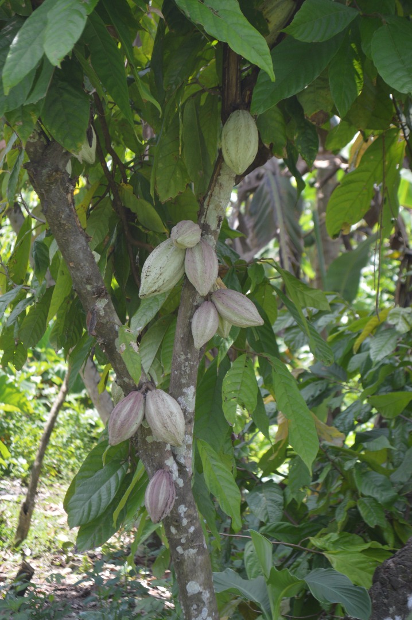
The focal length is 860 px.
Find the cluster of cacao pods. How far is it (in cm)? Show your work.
Position in the image: (153, 413)
Endpoints: (109, 418), (183, 417)
Span in pixels = √((183 − 109)² + (418 − 417)²) = 74 px
True span ≈ 17.0 cm
Distance = focal length × true span / span in pixels = 860 × 17.0 / 74 = 197.6 cm
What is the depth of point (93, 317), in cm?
202.0
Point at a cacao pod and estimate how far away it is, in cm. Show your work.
Position in the image: (240, 140)
Endpoints: (238, 173), (241, 109)
Span in pixels = √((241 − 238)² + (173 − 109)²) = 64 px
True span ≈ 15.4 cm
Distance = focal length × true span / span in pixels = 860 × 15.4 / 64 = 206.9 cm
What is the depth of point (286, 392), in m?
2.29
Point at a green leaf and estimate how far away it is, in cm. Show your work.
Position in the image: (295, 414)
Endpoints: (271, 356), (311, 467)
Span in pixels = √((311 − 271)² + (467 − 356)²) = 118 px
True span ≈ 31.3 cm
Distance = focal length × true span / span in pixels = 860 × 31.3 / 118 = 228.1 cm
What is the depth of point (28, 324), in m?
2.47
